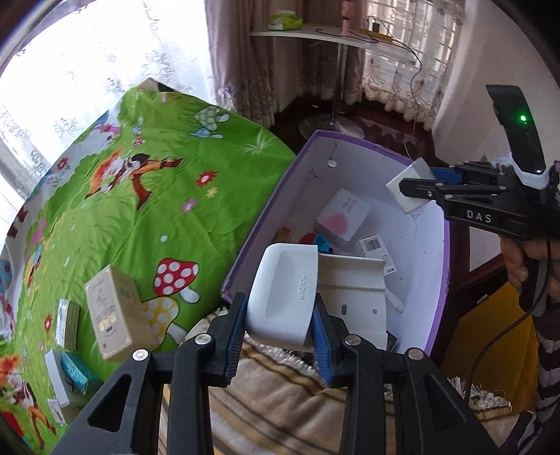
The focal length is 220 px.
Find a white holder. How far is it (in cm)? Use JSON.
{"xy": [284, 290], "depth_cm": 11.1}
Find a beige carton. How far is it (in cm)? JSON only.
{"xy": [110, 315], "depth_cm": 16.1}
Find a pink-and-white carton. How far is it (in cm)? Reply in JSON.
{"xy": [341, 218], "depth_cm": 33.7}
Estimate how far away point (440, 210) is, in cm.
27.0
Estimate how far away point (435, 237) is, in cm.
26.8
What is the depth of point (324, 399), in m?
0.112
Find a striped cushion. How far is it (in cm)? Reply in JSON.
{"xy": [280, 402], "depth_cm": 11.3}
